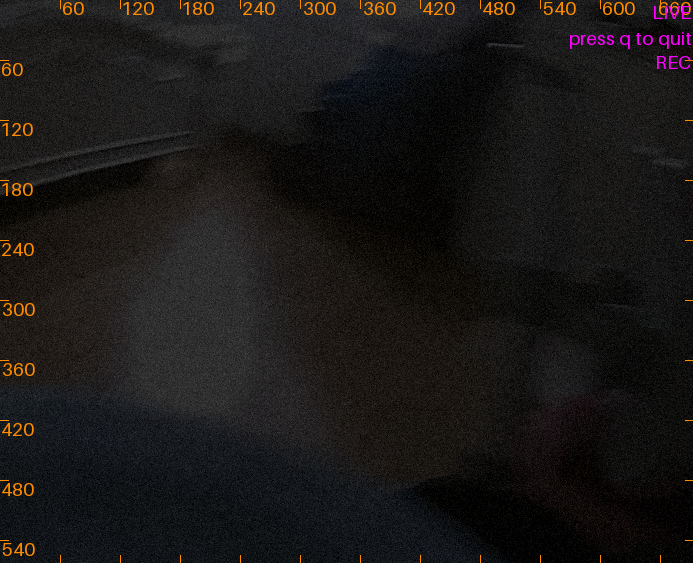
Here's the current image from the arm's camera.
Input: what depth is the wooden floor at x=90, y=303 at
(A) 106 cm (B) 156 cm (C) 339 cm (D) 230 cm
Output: (B) 156 cm
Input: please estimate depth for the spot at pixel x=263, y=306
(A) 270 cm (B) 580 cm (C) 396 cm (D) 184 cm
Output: (D) 184 cm
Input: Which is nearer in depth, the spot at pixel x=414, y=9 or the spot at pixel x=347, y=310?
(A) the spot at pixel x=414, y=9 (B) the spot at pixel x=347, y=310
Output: (B) the spot at pixel x=347, y=310
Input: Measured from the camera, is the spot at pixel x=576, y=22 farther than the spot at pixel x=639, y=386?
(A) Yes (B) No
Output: (A) Yes
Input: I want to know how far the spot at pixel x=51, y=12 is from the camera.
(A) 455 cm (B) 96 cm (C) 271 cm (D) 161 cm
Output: (D) 161 cm
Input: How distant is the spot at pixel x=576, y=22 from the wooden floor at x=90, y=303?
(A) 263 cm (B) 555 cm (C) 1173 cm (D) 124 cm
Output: (A) 263 cm
